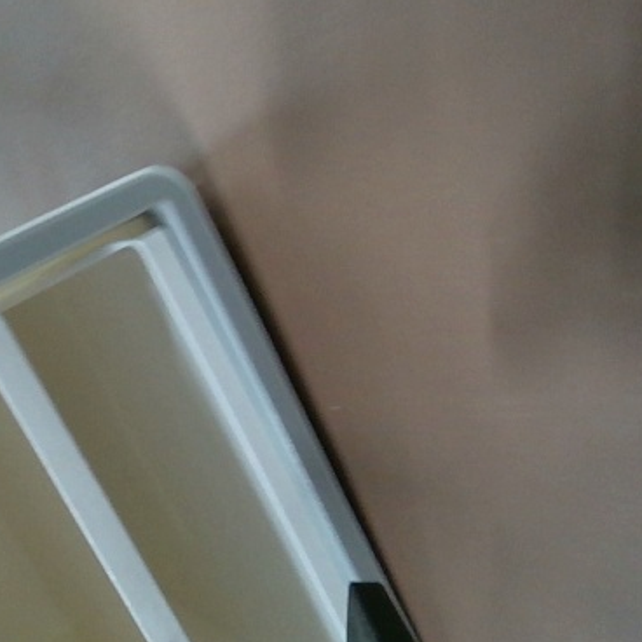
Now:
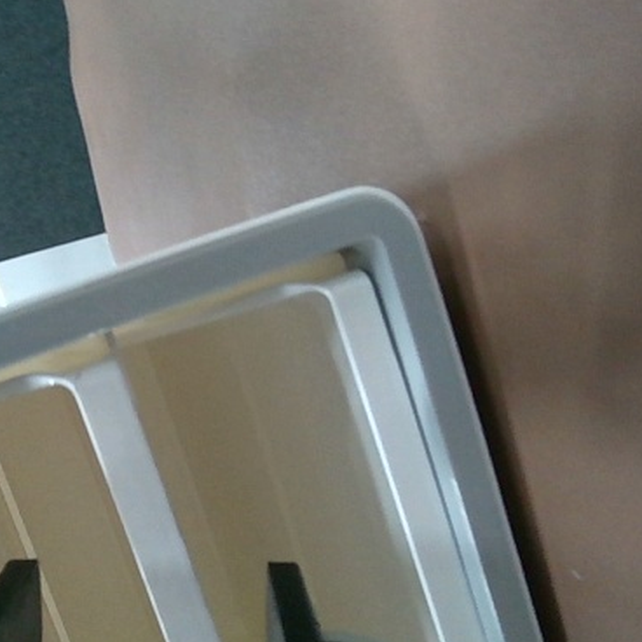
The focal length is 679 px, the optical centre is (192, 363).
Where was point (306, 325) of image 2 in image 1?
[128, 272]
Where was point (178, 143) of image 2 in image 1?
out of view
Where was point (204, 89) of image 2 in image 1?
[16, 106]
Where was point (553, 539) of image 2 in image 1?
[320, 389]
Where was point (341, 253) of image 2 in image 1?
[143, 216]
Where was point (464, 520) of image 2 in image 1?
[262, 388]
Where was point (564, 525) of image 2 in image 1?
[323, 377]
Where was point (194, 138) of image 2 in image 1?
[13, 148]
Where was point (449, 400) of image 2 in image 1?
[236, 307]
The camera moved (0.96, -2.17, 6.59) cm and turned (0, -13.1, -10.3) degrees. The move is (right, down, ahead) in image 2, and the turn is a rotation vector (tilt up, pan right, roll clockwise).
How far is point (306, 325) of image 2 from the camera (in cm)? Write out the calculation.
In image 1: (128, 272)
Lens distortion: small
Without the rotation = (128, 272) rotated by (0, 13.1, 10.3) degrees = (301, 275)
Shift in y = 275 - 325 = -50 px
Pixels from centre = 275 - 363 = -88 px
Depth = (focal length * move down - pixels from centre * move ahead) / shift = (679 * (-2.17) - (-88) * 6.59) / (-50) = (-1473.43 - (-579.92)) / (-50) = -893.51 / (-50) = 17.9 cm
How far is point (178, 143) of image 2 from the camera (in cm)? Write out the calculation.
In image 1: out of view, so can't triangulate
Estimated depth ≈ 35.0 cm
